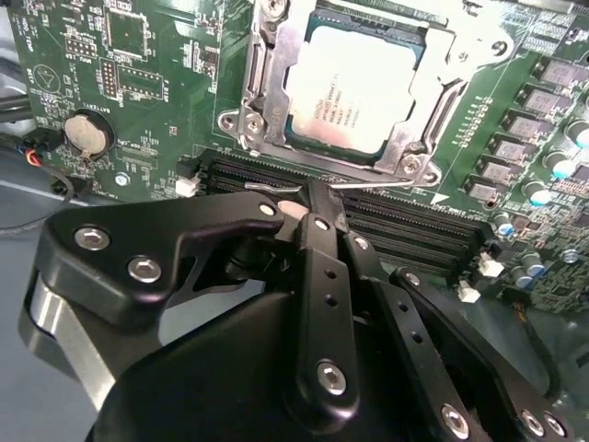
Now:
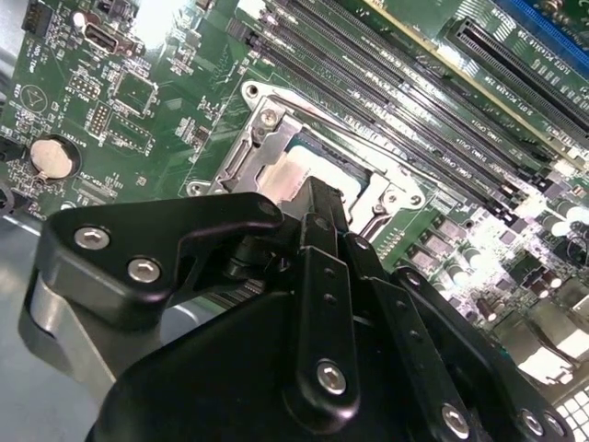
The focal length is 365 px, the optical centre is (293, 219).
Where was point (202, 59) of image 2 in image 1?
out of view
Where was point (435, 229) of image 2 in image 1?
[538, 81]
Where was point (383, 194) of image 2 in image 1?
[448, 55]
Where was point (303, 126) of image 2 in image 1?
[318, 0]
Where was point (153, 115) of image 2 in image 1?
[155, 53]
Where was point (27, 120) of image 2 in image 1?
[51, 103]
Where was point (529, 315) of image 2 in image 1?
out of view
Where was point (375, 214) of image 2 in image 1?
[444, 85]
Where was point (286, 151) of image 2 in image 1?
[307, 40]
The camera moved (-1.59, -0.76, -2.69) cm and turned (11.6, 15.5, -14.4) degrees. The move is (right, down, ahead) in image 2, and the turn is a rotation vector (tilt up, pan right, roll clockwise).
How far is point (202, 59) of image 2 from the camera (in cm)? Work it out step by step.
In image 1: out of view, so can't triangulate
Depth ≈ 16.0 cm
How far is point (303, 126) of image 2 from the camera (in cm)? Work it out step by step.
In image 1: (318, 0)
Lens distortion: small
With the camera's turn undone = (318, 0) rotated by (-11.6, -15.5, 14.4) degrees = (262, 90)
Parallax in x = 262 - 303 = -41 px
Pixels from centre = 262 - 293 = -31 px
Depth = (focal length * move right - pixels from centre * move ahead) / parallax = (365 * (-1.59) - (-31) * (-2.69)) / (-41) = (-580.35 - 83.39) / (-41) = -663.74 / (-41) = 16.2 cm
